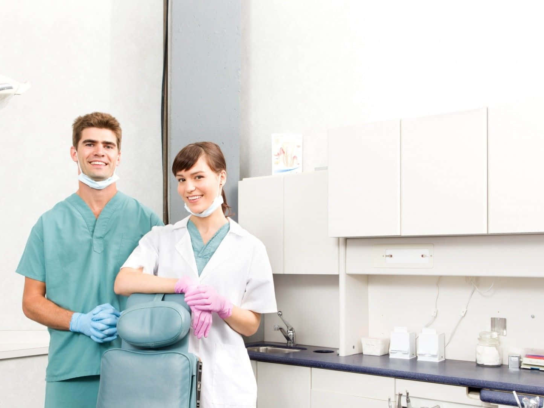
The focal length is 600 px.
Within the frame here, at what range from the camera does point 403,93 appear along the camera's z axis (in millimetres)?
3772

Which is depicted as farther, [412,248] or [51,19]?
[51,19]

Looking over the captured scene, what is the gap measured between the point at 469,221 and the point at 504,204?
187 mm

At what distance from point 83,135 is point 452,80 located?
2.22 m

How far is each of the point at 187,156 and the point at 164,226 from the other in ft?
1.10

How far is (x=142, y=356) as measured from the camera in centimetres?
219

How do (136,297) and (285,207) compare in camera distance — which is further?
(285,207)

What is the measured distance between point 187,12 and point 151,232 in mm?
2065

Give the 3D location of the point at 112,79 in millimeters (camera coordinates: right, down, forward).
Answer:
(-1154, -899, 4316)

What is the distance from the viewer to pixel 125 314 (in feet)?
7.31

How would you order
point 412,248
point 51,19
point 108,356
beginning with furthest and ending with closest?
point 51,19 → point 412,248 → point 108,356

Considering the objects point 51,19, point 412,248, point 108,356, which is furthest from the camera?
point 51,19

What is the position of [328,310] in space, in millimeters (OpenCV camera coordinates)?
(369, 700, 3950)

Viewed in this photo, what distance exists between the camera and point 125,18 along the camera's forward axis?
444 centimetres

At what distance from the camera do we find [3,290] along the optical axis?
12.1 feet

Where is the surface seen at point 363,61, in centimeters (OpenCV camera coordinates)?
(61, -94, 398)

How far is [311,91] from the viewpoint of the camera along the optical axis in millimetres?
4249

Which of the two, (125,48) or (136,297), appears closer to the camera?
(136,297)

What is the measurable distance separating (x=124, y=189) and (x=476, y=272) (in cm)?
248

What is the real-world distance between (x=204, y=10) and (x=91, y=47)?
849 mm

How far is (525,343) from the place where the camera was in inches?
127

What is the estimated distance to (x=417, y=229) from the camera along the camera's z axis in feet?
10.4

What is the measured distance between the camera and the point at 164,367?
213 cm
